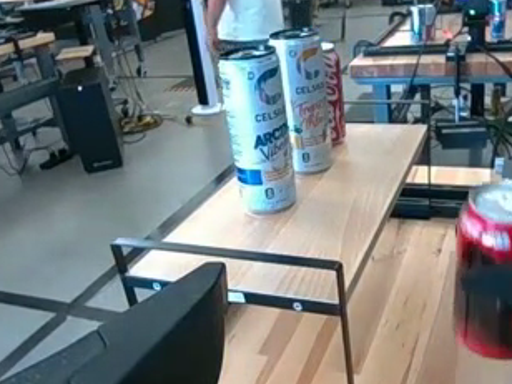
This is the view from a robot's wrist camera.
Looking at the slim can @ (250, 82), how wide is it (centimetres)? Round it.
Probably around 5 cm.
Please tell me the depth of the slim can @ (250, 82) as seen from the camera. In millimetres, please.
Around 480 mm.
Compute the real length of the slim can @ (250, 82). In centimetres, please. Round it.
Estimated 16 cm.
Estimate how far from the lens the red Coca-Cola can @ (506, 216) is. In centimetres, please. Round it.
Maybe 35 cm.
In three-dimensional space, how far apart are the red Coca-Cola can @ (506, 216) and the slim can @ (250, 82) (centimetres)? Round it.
25 cm
